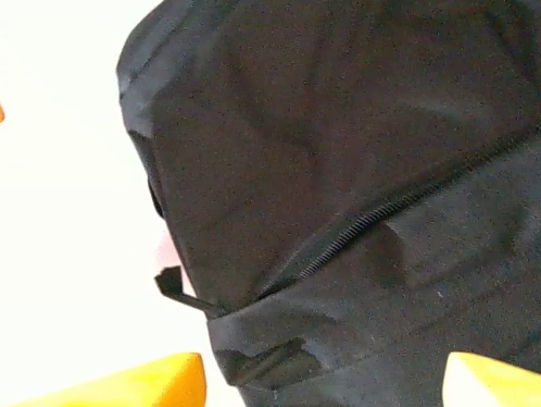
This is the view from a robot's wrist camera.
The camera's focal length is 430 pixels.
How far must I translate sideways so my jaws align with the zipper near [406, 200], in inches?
right by 1.3 in
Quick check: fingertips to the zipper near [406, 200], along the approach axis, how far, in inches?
3.6 in
